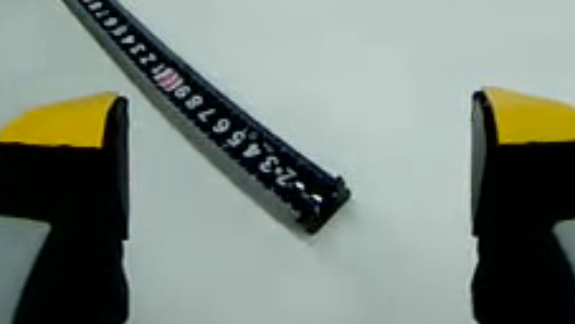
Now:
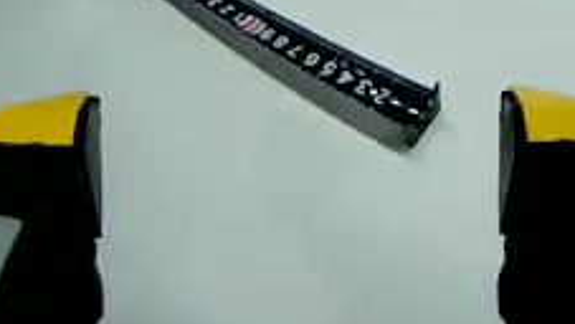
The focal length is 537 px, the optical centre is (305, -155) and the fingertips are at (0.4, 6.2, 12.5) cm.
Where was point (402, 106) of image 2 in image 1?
[305, 190]
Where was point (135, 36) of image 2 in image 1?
[68, 73]
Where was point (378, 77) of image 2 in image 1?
[285, 155]
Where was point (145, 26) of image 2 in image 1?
[77, 64]
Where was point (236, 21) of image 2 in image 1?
[154, 74]
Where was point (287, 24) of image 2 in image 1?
[202, 82]
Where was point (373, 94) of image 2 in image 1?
[277, 174]
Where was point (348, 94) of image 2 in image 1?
[251, 171]
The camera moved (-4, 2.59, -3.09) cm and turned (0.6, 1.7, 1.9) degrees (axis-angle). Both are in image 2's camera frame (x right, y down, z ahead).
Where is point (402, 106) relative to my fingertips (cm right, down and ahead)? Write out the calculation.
Match in image 1: (305, 190)
Lens distortion: too large to triangulate
Depth ≈ 20.2 cm
Right of the camera ≈ 4.0 cm
Down from the camera ≈ 10.8 cm
From the fingertips = (right, down, depth) - fingertips = (4.0, 10.8, 20.2) - (0.4, 6.2, 12.5) = (3.6, 4.6, 7.7) cm
Is that point where the fingertips would close? no
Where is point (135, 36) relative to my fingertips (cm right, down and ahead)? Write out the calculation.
Match in image 1: (68, 73)
Lens distortion: too large to triangulate
Depth ≈ 28.1 cm
Right of the camera ≈ -9.7 cm
Down from the camera ≈ 10.9 cm
From the fingertips = (right, down, depth) - fingertips = (-9.7, 10.9, 28.1) - (0.4, 6.2, 12.5) = (-10.1, 4.7, 15.6) cm
Is that point where the fingertips would close? no
